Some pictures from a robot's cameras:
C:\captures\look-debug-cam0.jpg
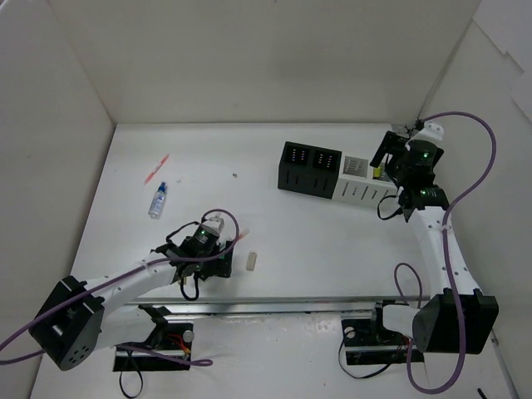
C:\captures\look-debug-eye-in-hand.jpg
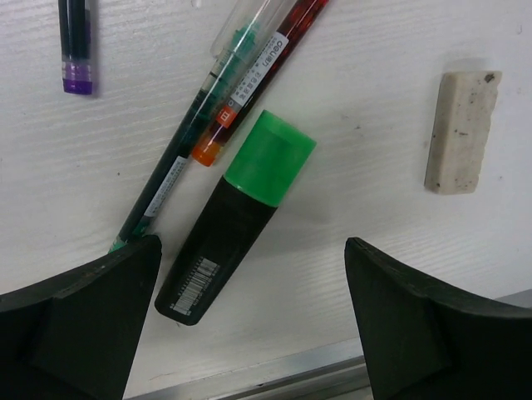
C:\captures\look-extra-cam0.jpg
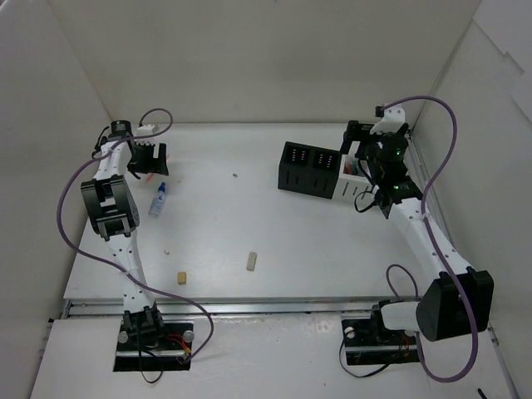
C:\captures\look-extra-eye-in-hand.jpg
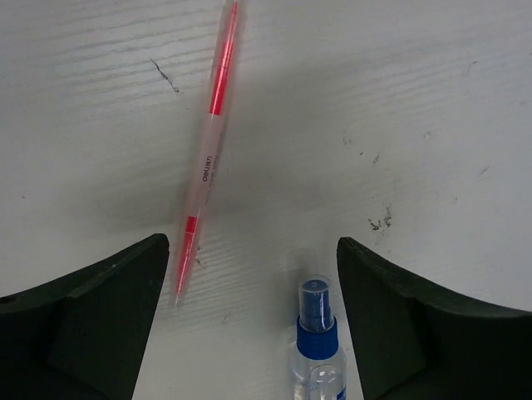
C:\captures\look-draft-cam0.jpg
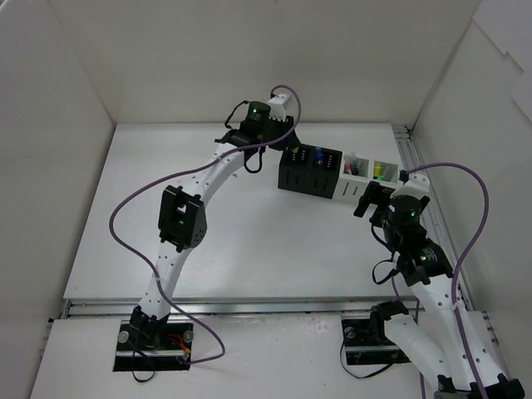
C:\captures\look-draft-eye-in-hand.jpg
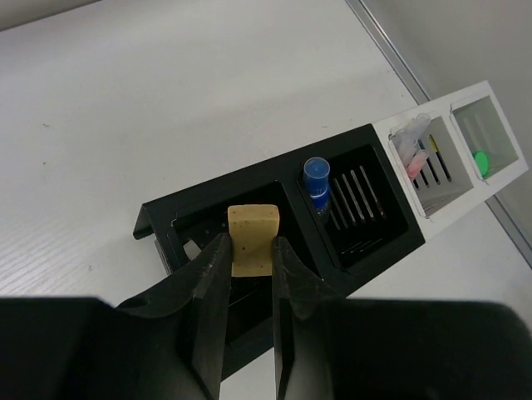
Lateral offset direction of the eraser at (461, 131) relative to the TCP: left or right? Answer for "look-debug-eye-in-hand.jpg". Pretty sure it's right.
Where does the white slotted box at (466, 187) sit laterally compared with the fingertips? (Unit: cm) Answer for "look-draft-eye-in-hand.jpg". Around 19.3 cm to the right.
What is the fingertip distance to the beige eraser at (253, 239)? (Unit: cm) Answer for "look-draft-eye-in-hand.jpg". Around 1.1 cm to the beige eraser at (253, 239).
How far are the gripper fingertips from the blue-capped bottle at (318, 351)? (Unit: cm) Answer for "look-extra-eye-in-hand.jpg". Around 7.5 cm to the blue-capped bottle at (318, 351).
